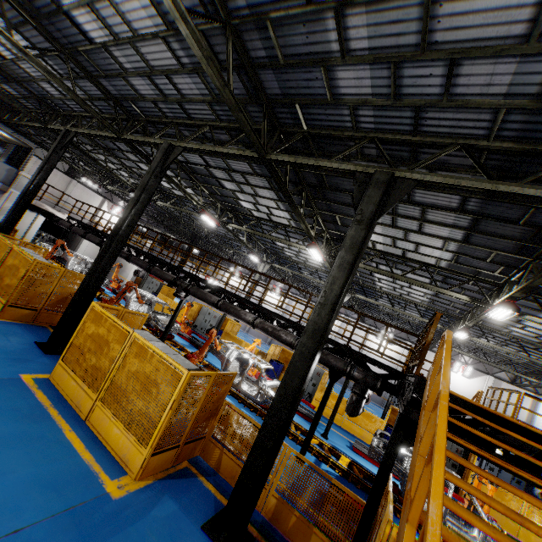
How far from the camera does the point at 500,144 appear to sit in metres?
5.46

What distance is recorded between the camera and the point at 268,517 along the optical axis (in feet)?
19.5

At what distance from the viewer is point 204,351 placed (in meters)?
11.3

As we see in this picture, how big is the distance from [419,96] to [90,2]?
8.34 metres

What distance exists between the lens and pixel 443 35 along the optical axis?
4.32m

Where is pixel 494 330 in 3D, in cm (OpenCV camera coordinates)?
(1374, 366, 1662)

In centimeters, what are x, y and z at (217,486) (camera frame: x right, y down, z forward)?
(-123, 494, 621)

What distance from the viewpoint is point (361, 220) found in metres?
5.91

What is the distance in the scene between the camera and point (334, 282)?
18.7ft

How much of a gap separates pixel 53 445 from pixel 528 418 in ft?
120

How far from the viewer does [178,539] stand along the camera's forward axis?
179 inches

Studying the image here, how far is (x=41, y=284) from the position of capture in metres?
9.98

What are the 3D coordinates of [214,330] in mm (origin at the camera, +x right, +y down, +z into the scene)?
(-2385, 2528, 11477)

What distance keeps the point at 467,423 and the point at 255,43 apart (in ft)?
32.2

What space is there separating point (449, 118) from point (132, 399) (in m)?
8.96

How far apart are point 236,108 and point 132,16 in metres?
3.59

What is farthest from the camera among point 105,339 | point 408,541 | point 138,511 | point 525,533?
point 525,533

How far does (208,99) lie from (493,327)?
19.7 metres

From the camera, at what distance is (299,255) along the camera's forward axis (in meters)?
21.3

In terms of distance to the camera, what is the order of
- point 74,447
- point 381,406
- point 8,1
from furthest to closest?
1. point 381,406
2. point 8,1
3. point 74,447

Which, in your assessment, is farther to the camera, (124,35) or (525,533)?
(525,533)

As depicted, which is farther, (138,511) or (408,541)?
(138,511)

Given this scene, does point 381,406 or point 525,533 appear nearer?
point 525,533
